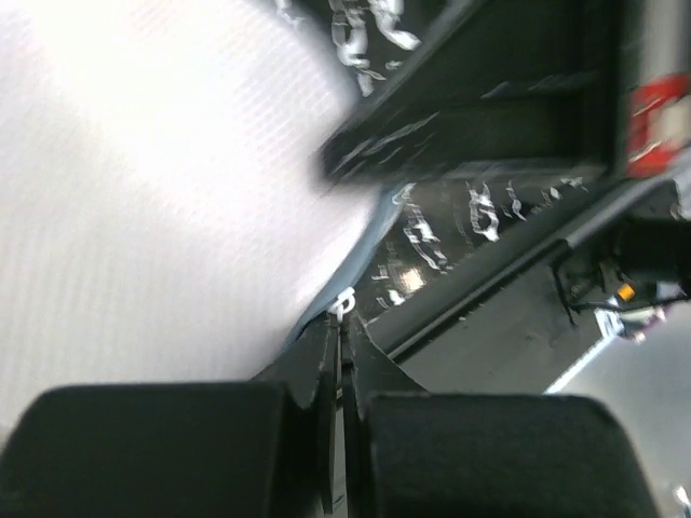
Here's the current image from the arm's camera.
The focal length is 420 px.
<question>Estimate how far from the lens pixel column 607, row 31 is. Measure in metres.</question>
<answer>0.099 m</answer>
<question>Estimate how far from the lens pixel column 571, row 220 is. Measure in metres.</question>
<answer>0.408 m</answer>
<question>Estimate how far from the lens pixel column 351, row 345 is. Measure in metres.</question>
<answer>0.104 m</answer>
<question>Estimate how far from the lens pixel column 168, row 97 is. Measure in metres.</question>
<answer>0.134 m</answer>
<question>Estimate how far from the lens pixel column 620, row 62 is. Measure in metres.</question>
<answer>0.097 m</answer>
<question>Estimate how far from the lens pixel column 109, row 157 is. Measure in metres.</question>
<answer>0.131 m</answer>
